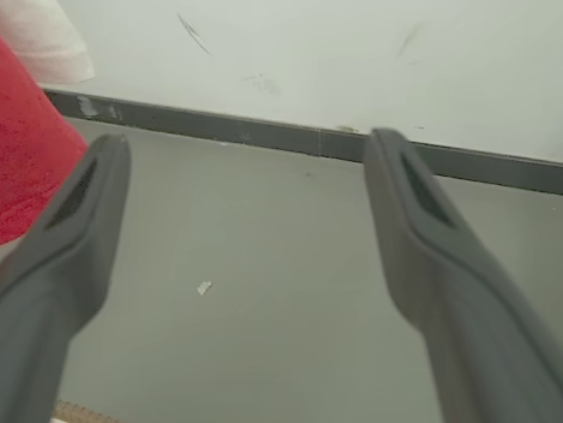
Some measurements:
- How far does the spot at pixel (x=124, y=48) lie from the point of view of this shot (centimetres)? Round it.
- About 74 centimetres.
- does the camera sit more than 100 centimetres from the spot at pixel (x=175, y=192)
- No.
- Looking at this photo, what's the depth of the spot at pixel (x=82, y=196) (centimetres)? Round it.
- About 9 centimetres.
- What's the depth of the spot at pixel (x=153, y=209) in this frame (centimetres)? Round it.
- About 74 centimetres.
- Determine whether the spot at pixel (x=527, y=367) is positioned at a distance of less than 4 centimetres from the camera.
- No.
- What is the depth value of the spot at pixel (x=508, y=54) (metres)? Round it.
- About 0.60 metres.
